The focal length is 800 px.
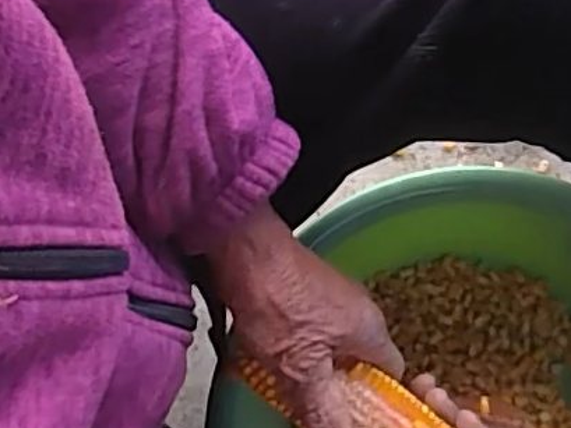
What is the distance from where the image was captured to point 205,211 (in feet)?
1.228

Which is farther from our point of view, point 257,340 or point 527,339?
point 527,339

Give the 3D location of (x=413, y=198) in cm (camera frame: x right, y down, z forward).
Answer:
(9.1, -1.1, 55.7)

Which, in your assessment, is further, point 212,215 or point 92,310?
point 212,215

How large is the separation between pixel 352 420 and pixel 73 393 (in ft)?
0.713

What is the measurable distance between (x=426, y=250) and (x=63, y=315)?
17.06 inches

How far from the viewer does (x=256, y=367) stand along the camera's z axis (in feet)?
1.410

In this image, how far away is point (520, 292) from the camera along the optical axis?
2.077 feet

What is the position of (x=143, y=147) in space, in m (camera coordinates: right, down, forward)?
(-0.062, -0.030, 0.356)

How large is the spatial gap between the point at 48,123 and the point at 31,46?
0.023 metres

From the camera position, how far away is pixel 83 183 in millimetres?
245

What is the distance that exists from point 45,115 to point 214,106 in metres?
0.131

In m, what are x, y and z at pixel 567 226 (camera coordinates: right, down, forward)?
(0.196, 0.009, 0.543)

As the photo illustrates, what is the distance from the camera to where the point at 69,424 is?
0.243m

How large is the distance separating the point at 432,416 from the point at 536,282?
0.241 m

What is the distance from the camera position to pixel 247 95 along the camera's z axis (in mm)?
364

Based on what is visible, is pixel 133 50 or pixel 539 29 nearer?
pixel 133 50

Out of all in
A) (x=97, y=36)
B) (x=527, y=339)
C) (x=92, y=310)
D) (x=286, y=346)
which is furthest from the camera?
(x=527, y=339)

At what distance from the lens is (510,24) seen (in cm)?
36.1

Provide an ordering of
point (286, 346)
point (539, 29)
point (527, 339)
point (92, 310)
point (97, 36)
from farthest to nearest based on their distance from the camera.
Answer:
point (527, 339) → point (286, 346) → point (539, 29) → point (97, 36) → point (92, 310)

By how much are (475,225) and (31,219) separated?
0.415 meters

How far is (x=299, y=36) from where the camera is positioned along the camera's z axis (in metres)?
0.379

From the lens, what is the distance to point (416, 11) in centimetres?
35.0
